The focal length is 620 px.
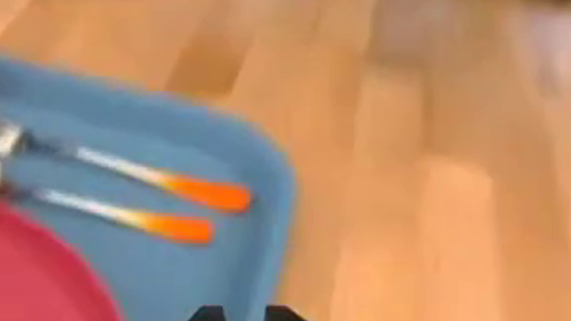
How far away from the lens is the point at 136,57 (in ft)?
1.58

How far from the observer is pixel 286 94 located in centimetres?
48.1

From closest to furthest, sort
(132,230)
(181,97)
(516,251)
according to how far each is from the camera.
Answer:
(132,230)
(516,251)
(181,97)

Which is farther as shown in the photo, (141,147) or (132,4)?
(132,4)

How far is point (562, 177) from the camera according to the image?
46.7 cm

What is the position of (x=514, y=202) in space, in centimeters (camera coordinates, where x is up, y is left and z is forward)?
(-2.9, -14.9, 43.7)

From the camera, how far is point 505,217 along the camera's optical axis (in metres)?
0.42

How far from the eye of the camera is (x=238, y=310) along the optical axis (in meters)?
0.33

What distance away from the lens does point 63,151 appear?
1.261 ft

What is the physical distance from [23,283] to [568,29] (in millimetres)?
542

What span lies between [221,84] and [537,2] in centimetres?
35.6

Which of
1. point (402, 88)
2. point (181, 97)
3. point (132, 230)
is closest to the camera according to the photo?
point (132, 230)

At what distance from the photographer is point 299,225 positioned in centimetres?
38.5

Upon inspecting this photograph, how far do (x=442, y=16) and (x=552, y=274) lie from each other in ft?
0.97

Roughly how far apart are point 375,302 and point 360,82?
8.38 inches

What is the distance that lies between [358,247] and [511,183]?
0.14 meters

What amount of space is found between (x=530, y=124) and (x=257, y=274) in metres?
0.27

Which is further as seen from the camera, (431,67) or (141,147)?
(431,67)

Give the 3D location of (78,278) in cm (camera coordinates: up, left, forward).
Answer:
(-5.7, 10.1, 28.5)

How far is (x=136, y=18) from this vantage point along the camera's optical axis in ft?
1.72

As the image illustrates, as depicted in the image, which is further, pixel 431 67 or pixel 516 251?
pixel 431 67

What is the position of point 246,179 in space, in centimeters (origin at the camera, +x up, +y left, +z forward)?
(-1.3, 2.6, 39.8)

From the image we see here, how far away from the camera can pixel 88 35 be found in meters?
0.49
